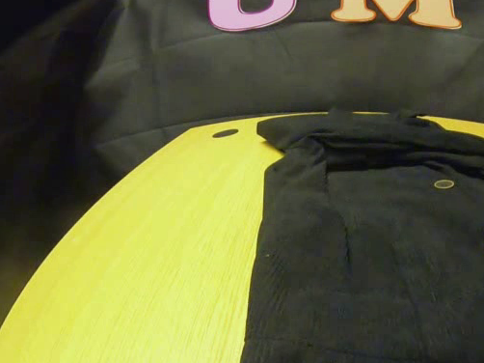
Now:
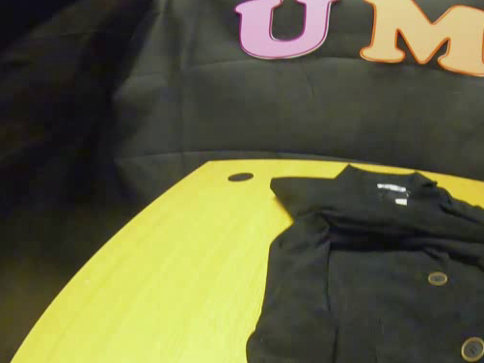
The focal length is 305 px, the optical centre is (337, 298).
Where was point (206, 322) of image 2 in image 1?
[201, 247]
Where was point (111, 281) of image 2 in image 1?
[98, 235]
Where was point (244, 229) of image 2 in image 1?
[232, 171]
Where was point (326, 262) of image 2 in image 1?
[325, 178]
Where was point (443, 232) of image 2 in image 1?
[441, 145]
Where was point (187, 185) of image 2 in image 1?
[170, 148]
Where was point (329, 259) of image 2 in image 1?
[327, 176]
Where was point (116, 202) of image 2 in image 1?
[100, 186]
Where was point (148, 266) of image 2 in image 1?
[137, 214]
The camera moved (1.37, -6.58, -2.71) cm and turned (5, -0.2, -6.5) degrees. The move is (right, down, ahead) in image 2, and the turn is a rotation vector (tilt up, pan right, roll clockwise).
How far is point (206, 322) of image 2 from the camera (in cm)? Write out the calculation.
Match in image 1: (201, 247)
Lens distortion: too large to triangulate
Depth ≈ 26.4 cm
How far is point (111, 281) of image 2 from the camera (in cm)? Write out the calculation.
Match in image 1: (98, 235)
Lens distortion: too large to triangulate
Depth ≈ 30.0 cm
